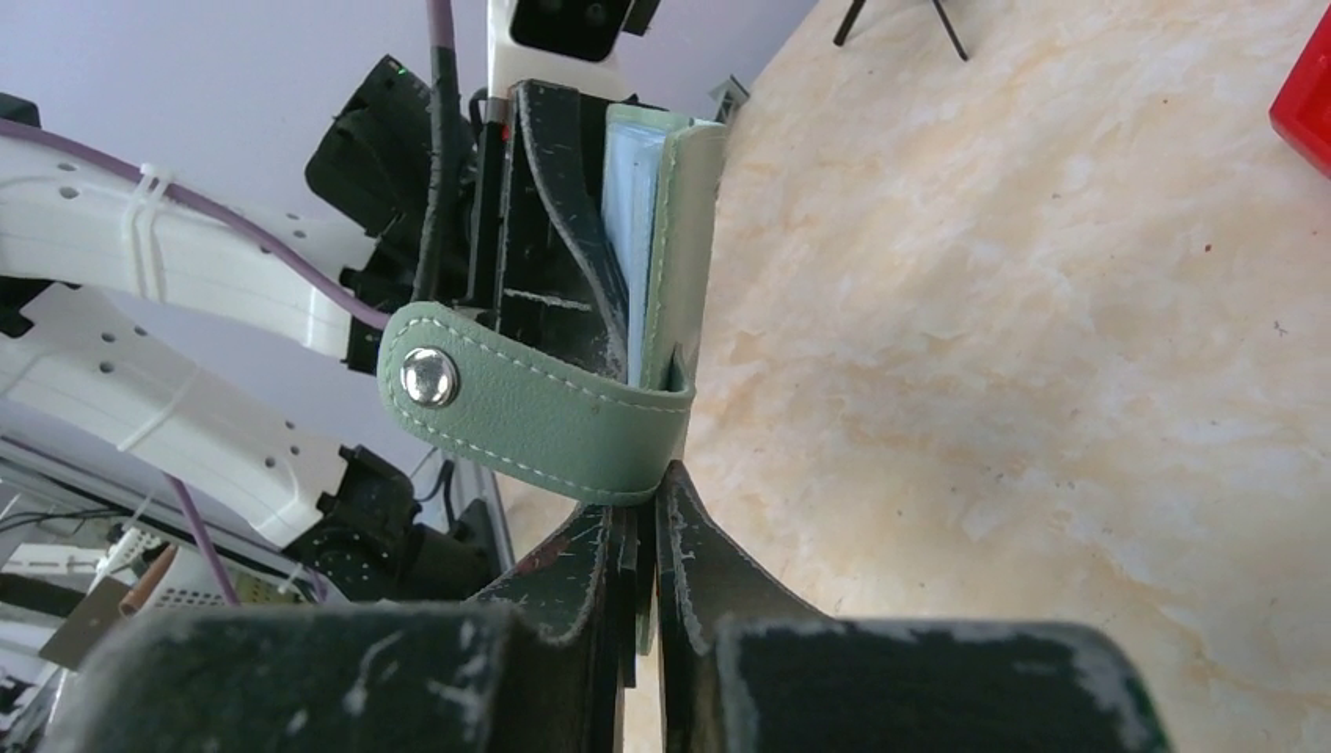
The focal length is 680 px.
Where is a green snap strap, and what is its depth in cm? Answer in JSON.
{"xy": [575, 432], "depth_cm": 10.8}
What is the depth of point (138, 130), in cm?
60.8
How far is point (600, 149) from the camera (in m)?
0.261
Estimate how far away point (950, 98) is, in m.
0.448
